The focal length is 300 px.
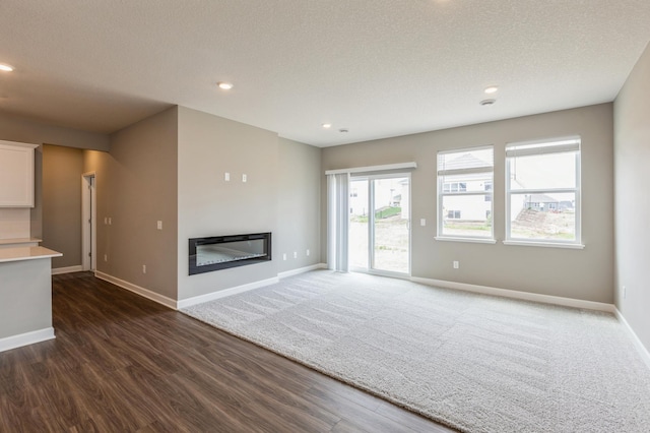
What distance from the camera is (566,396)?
7.00 feet

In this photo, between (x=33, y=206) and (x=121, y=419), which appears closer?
(x=121, y=419)

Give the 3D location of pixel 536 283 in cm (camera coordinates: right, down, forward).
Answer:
(308, 97, 436)

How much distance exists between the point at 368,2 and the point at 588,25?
5.62ft

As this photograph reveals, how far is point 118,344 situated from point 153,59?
275 centimetres

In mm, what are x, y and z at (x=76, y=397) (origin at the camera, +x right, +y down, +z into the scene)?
(-1750, 1278, 2113)

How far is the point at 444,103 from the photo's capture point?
3883 mm

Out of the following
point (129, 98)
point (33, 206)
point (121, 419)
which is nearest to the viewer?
point (121, 419)

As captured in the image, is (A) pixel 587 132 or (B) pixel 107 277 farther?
(B) pixel 107 277

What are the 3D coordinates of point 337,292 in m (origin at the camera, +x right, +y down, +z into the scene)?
(0.20, 1.20, 4.77)

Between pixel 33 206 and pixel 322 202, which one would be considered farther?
pixel 322 202

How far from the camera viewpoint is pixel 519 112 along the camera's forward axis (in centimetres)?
425

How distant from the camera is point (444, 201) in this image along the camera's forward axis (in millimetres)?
5227

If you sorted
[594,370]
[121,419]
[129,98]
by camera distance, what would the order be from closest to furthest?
1. [121,419]
2. [594,370]
3. [129,98]

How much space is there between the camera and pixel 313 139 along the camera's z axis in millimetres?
6027

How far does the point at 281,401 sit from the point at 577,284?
427 centimetres

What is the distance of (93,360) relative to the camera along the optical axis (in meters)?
2.64

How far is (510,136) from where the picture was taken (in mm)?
4551

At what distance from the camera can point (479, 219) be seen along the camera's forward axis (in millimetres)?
4879

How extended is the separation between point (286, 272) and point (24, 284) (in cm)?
373

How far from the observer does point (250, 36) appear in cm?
239

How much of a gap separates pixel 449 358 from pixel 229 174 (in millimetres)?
3759

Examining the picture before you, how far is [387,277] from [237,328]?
3.29 meters
